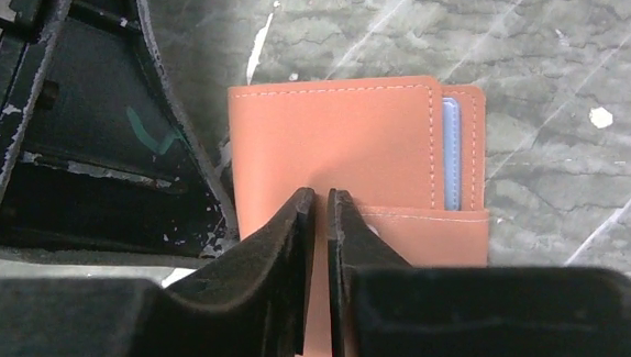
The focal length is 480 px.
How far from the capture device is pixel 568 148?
15.7 centimetres

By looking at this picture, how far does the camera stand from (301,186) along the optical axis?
0.161 m

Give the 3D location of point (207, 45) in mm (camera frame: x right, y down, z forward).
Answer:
(-37, -46, 164)

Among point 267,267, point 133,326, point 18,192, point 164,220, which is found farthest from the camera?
point 164,220

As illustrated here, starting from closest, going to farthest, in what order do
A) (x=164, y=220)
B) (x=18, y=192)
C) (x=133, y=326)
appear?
1. (x=133, y=326)
2. (x=18, y=192)
3. (x=164, y=220)

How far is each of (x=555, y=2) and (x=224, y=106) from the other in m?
0.117

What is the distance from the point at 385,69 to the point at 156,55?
0.073 m

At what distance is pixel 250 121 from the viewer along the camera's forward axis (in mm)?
160

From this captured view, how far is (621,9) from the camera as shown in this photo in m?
0.147

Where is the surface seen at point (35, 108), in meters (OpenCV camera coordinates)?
(-0.069, -0.017, 0.119)

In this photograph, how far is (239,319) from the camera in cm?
6.0

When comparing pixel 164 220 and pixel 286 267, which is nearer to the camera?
pixel 286 267

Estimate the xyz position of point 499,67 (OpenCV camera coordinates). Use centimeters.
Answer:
(6.2, -3.7, 15.5)

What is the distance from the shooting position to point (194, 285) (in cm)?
8.3

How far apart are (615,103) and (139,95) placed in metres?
0.151

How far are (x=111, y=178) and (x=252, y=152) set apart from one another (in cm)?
4.6

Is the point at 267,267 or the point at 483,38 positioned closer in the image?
the point at 267,267

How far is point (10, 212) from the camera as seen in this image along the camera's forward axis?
11.8 cm

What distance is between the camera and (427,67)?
0.157m

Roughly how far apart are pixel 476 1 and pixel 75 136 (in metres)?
0.128

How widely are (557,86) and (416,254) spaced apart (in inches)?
2.91

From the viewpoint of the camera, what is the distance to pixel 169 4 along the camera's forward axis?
0.533 feet

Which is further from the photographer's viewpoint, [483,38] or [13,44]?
[483,38]
